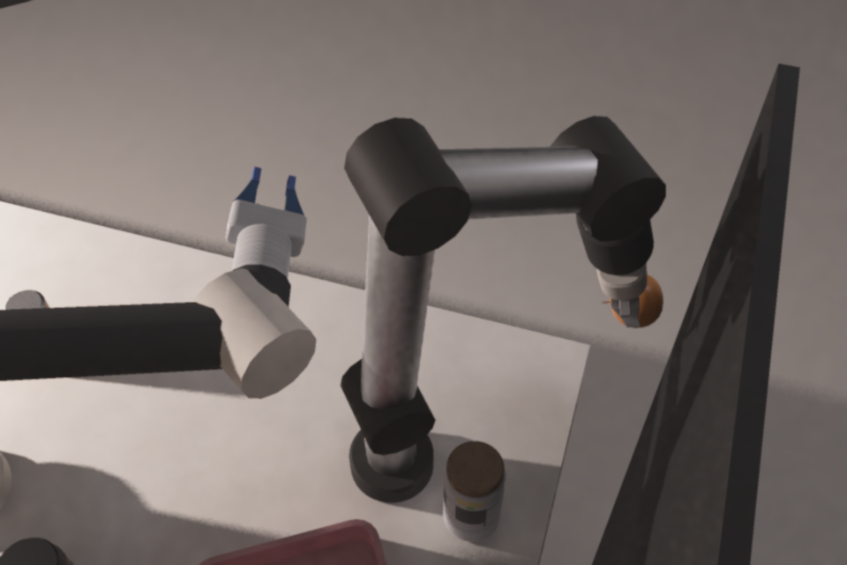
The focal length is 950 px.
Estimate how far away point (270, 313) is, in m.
1.01
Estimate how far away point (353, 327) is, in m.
1.35
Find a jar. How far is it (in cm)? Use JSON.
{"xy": [473, 491], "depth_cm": 104.8}
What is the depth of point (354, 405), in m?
1.07
